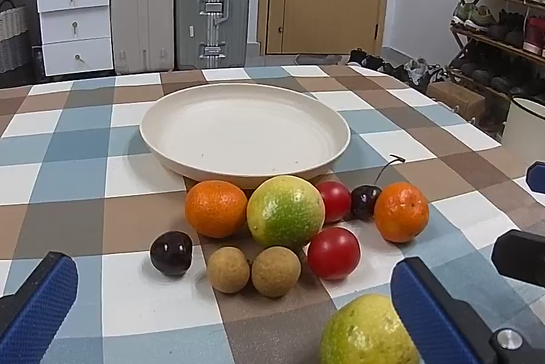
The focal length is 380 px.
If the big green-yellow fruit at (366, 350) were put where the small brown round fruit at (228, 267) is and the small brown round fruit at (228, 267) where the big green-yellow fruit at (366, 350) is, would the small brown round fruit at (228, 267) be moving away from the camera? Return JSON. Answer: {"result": "no"}
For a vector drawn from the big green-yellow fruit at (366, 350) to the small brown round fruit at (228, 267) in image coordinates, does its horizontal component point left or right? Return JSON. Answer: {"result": "left"}
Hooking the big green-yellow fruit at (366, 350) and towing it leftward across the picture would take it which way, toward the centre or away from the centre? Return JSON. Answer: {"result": "toward the centre"}
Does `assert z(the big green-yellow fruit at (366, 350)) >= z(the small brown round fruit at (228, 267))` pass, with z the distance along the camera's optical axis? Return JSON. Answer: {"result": "no"}
